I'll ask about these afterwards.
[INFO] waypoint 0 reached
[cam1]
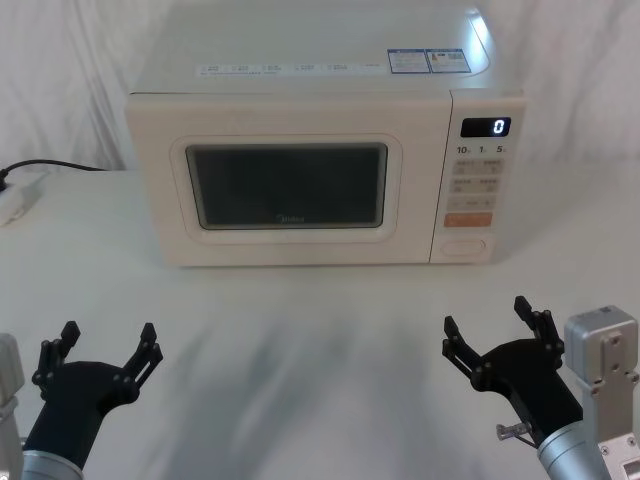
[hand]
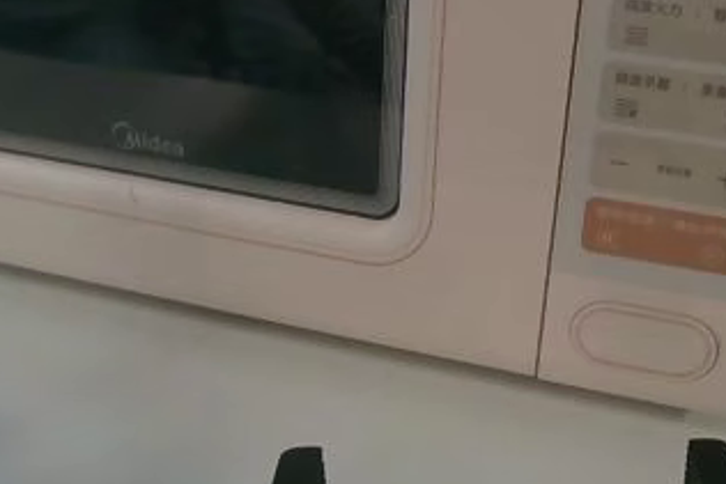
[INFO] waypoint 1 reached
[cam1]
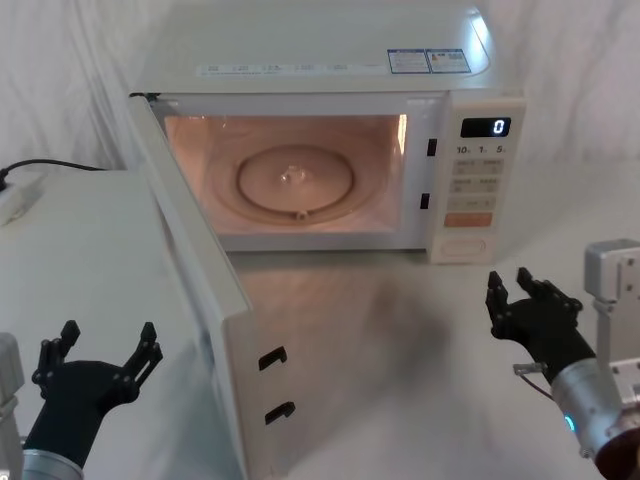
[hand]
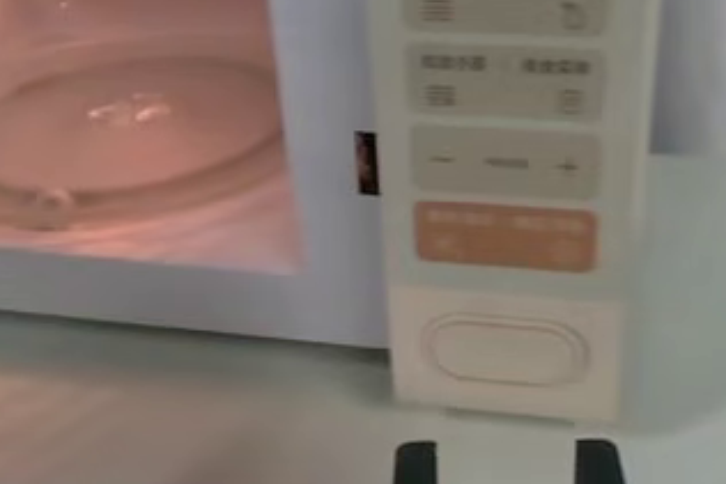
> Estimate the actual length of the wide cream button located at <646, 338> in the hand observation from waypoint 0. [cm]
approx. 5.7 centimetres
